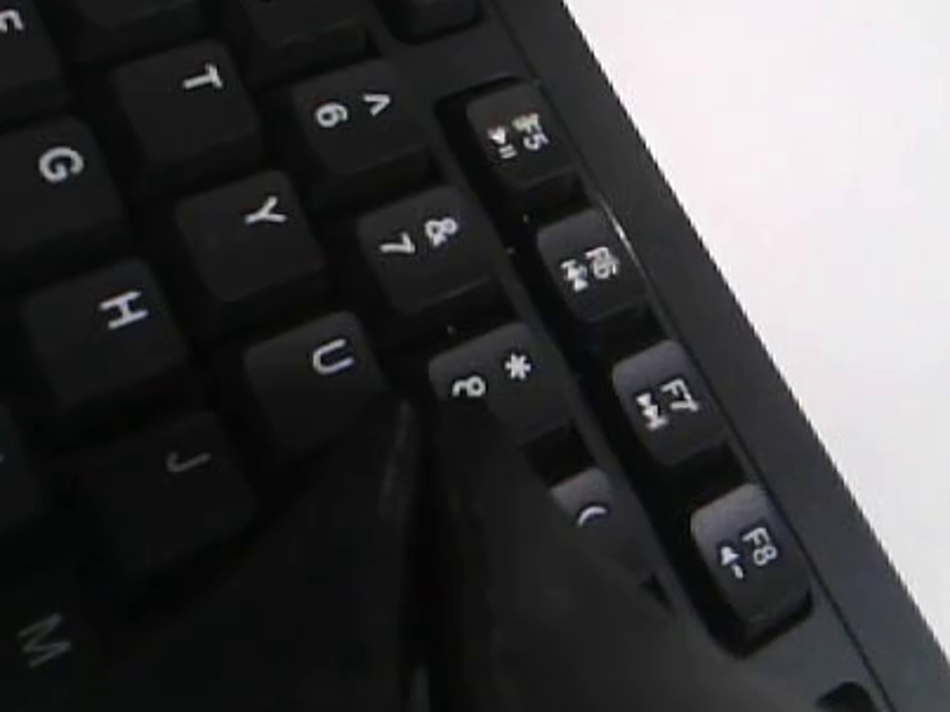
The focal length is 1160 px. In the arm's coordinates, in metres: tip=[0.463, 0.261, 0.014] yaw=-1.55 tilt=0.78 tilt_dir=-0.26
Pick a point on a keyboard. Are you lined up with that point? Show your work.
Keyboard: pixel (140, 111)
Going straight down, the gripper lands at: (404, 549)
Offset right in the picture ≈ -0.032 m
Offset up in the picture ≈ 0.049 m
Picture right, in the arm's axes = (cos(yaw), sin(yaw)) = (cos(-1.55), sin(-1.55)) = (0.021, -1.000)
Picture up, in the arm's axes = (-sin(yaw), cos(yaw)) = (1.000, 0.021)
Move = offset right × picture right + offset up × picture up = -0.032 × (0.021, -1.000) + 0.049 × (1.000, 0.021) = (0.048, 0.033) m
New position = tip + move = (0.463, 0.261) + (0.048, 0.033) = (0.511, 0.294) m
Length of the move = √(0.048² + 0.033²) = 0.058 m
Lined up (within 0.02 m)? 0.058 ≥ 0.02, so no
